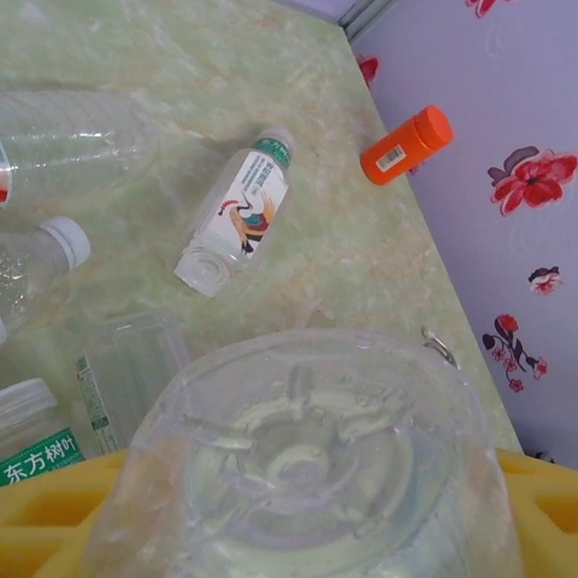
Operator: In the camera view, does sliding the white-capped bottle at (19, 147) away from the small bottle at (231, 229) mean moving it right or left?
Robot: Left.
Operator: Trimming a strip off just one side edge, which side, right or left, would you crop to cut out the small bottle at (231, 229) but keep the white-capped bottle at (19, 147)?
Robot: Right.
